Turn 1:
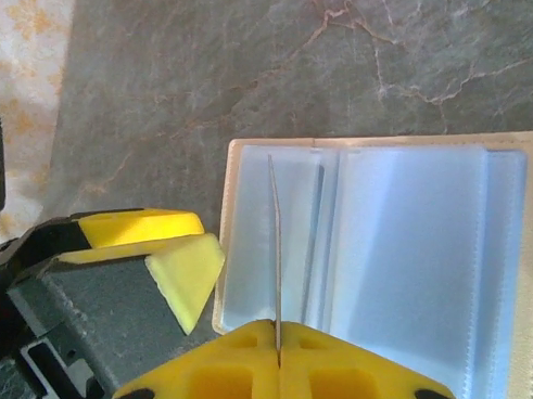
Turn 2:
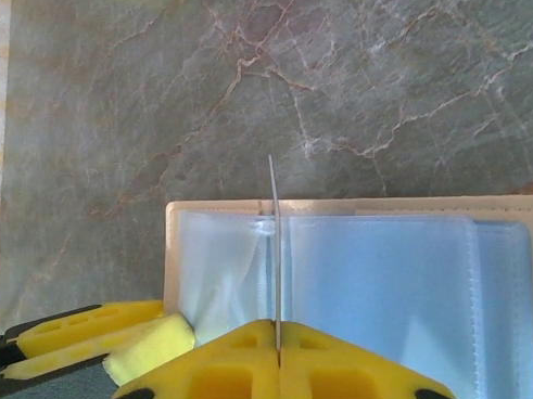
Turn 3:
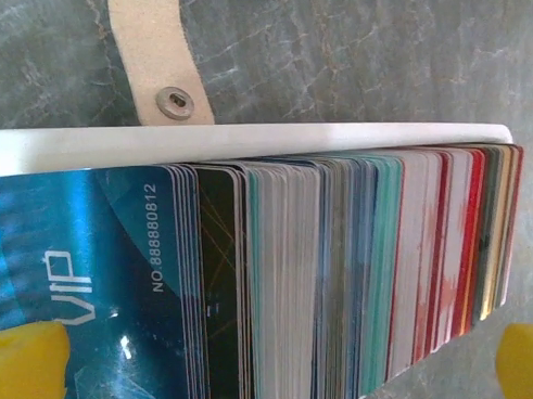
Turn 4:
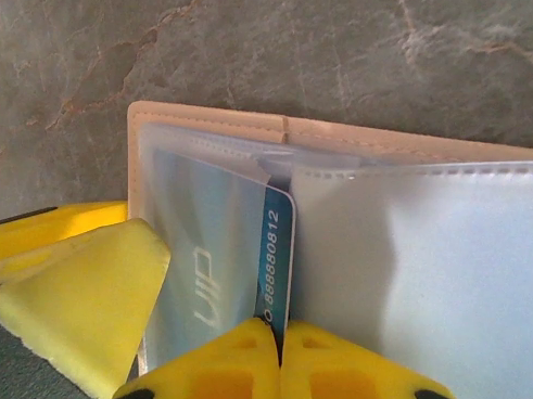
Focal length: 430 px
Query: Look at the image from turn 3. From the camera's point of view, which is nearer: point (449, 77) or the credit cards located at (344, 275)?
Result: credit cards located at (344, 275)
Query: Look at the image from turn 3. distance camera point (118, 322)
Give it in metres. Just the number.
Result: 0.102
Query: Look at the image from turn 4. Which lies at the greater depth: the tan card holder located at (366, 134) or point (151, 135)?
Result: point (151, 135)
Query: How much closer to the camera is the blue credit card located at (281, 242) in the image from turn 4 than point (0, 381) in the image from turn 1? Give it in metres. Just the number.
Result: 0.061
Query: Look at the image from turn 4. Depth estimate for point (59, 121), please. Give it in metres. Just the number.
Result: 0.186
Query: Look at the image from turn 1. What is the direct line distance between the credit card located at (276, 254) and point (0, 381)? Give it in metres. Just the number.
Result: 0.109
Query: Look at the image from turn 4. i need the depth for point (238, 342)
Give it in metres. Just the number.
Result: 0.081
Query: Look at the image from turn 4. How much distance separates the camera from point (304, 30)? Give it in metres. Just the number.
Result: 0.093
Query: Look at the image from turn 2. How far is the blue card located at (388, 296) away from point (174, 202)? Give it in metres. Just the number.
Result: 0.126
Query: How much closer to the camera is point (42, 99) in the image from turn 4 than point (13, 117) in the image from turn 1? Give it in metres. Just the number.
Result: 0.388
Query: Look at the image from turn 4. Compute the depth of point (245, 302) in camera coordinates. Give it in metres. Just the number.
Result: 0.100
